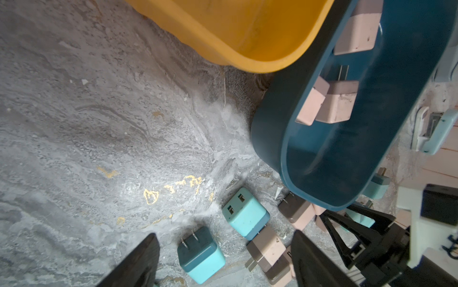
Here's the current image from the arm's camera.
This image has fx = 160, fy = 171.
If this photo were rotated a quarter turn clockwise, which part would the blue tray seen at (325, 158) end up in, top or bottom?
bottom

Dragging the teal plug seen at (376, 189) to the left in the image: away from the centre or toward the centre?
toward the centre

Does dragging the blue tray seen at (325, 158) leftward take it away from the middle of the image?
no

